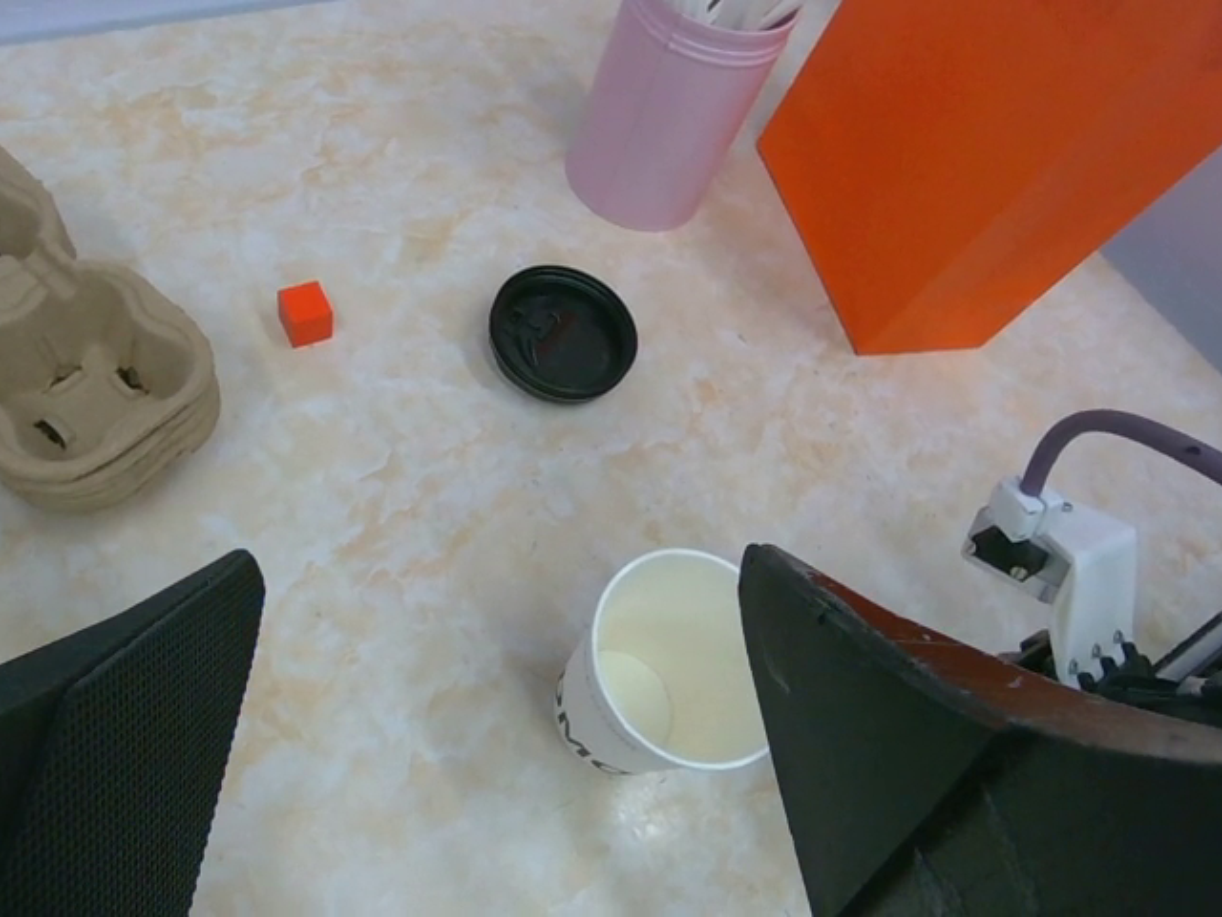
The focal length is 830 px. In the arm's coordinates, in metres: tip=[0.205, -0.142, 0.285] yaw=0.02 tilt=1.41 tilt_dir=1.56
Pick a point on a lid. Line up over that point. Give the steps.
Lid: pixel (562, 333)
Going straight down, the gripper lands at: (390, 800)
Offset right in the image ≈ 0.085 m
Offset up in the image ≈ 0.270 m
Image right, in the arm's axes = (cos(yaw), sin(yaw)) = (cos(0.02), sin(0.02)) = (1.000, 0.020)
Image up, in the arm's axes = (-sin(yaw), cos(yaw)) = (-0.020, 1.000)
Move = offset right · image right + offset up · image up = 0.085 · (1.000, 0.020) + 0.270 · (-0.020, 1.000) = (0.080, 0.272) m
New position = tip + move = (0.205, -0.142) + (0.080, 0.272) = (0.285, 0.130) m
Distance to move = √(0.080² + 0.272²) = 0.284 m
Lined up to begin with (within 0.02 m)? 0.284 ≥ 0.02, so no
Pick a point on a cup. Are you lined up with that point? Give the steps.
Cup: pixel (686, 67)
Going straight down, the gripper lands at: (390, 800)
Offset right in the image ≈ 0.136 m
Offset up in the image ≈ 0.384 m
Image right, in the arm's axes = (cos(yaw), sin(yaw)) = (cos(0.02), sin(0.02)) = (1.000, 0.020)
Image up, in the arm's axes = (-sin(yaw), cos(yaw)) = (-0.020, 1.000)
Move = offset right · image right + offset up · image up = 0.136 · (1.000, 0.020) + 0.384 · (-0.020, 1.000) = (0.128, 0.387) m
New position = tip + move = (0.205, -0.142) + (0.128, 0.387) = (0.333, 0.245) m
Distance to move = √(0.128² + 0.387²) = 0.408 m
Lined up (within 0.02 m)? 0.408 ≥ 0.02, so no
